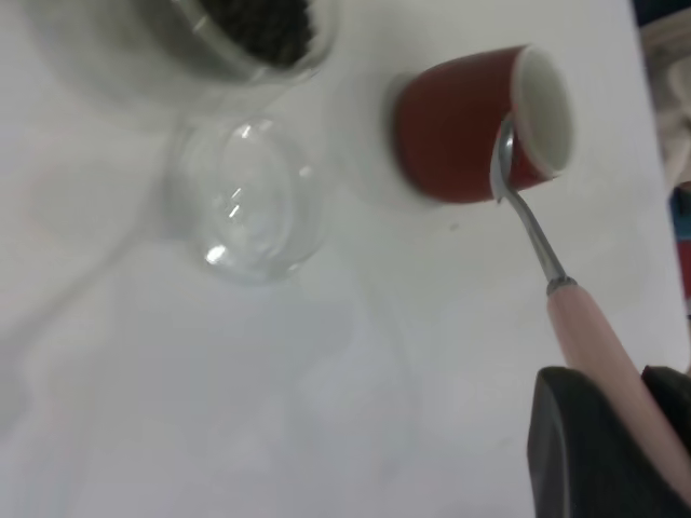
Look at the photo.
Tell me the distance from the viewpoint to the spot at pixel (505, 230).
Answer: It's roughly 20.6 inches from the lens.
The spot at pixel (446, 97) vs the spot at pixel (628, 259), which is nearer the lens?
Answer: The spot at pixel (446, 97) is closest.
Depth order question: does the spot at pixel (340, 124) come after the spot at pixel (247, 192) going away from the camera? (yes/no)
Answer: Yes
